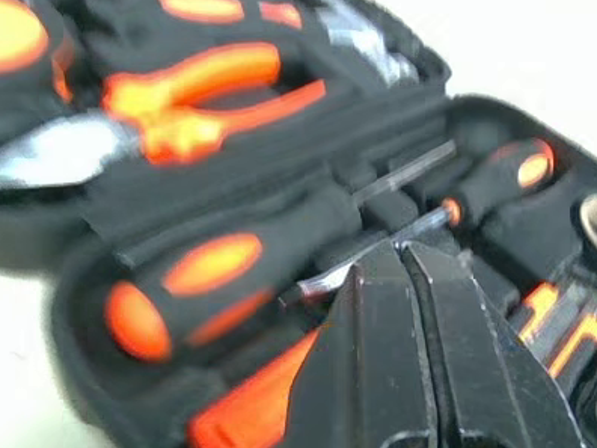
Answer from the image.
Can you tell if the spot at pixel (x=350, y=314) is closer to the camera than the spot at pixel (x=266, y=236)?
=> yep
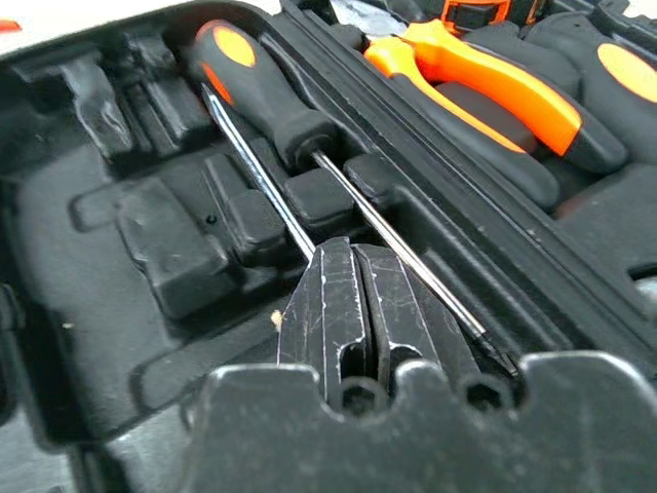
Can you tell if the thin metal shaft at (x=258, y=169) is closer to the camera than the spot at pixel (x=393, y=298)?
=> nope
